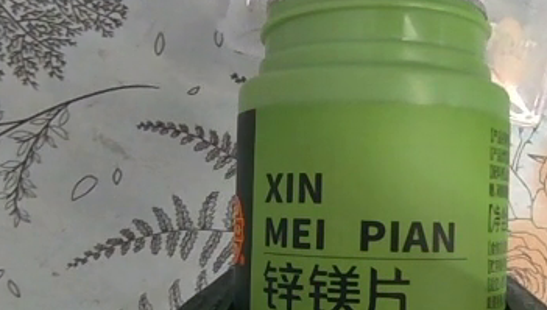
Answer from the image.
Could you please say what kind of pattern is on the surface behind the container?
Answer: Leafy plant drawings
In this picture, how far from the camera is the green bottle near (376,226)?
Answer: Around 0.098 m
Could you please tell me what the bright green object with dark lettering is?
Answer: It is a green bottle with a printed label.
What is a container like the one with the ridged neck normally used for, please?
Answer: Holding tablets or supplements
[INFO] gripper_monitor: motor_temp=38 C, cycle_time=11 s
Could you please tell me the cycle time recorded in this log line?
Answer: The recorded cycle time is 11 s.
